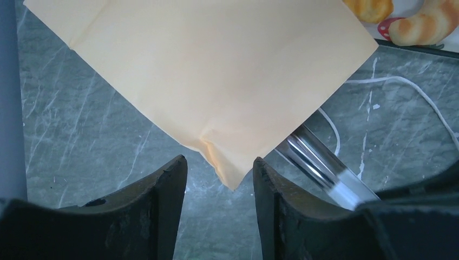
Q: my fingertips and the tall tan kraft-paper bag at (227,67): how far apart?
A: That's about 97 millimeters.
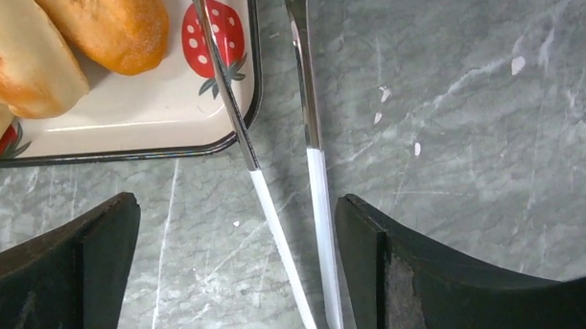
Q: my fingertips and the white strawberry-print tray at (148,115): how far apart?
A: That's about 157 millimeters.
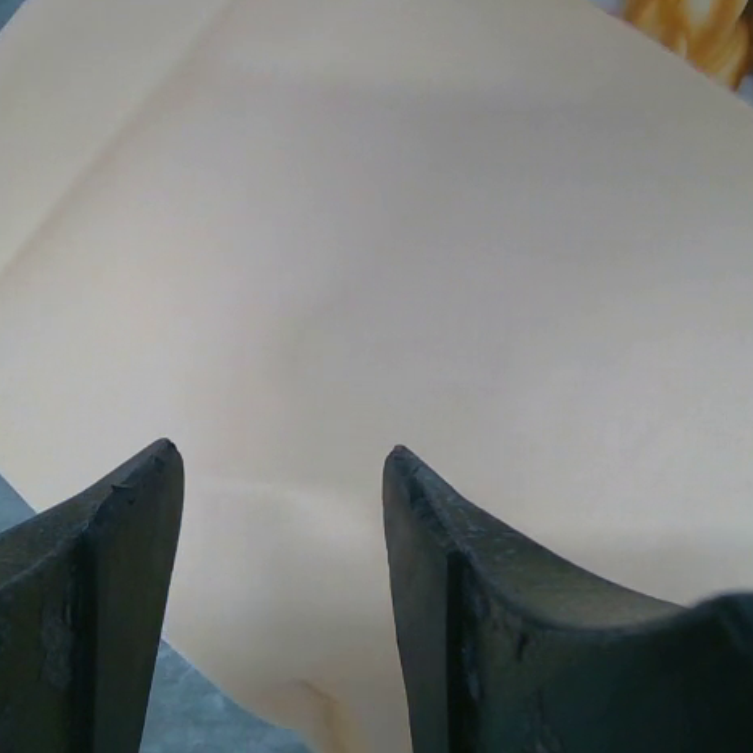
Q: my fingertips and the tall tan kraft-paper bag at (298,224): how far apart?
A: That's about 109 millimeters.
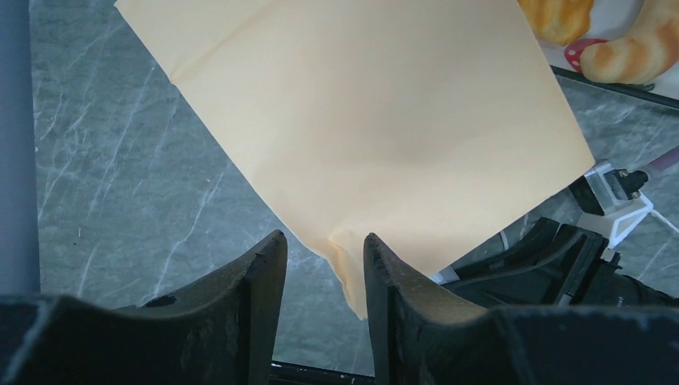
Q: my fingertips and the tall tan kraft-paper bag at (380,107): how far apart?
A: That's about 124 millimeters.
